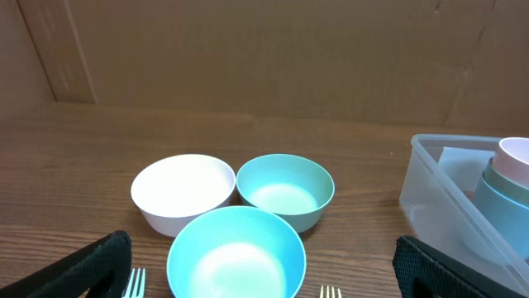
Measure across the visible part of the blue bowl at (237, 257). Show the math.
True size ≈ 11.9 cm
Edges: (169, 252), (304, 252)
Size in the image = 304 − 169 = 135 px
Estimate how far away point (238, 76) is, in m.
0.582
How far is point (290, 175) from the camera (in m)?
0.384
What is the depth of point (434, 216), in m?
0.276
